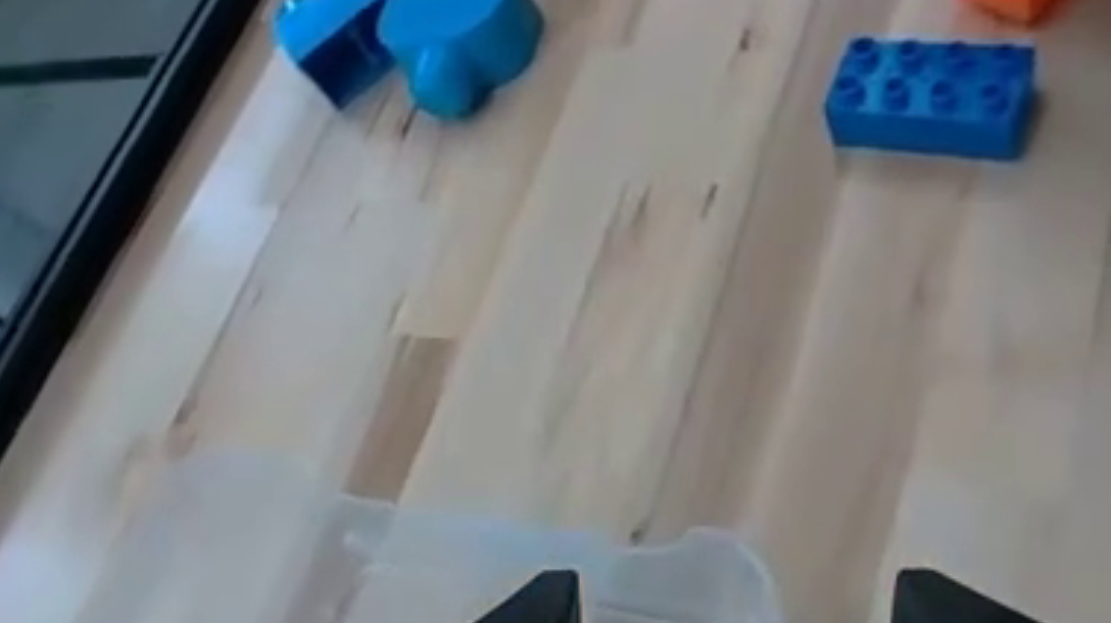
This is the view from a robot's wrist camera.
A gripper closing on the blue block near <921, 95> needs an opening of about 3.7 centimeters.
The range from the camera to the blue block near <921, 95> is 31.8 centimeters.
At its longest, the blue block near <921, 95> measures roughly 6.6 centimeters.
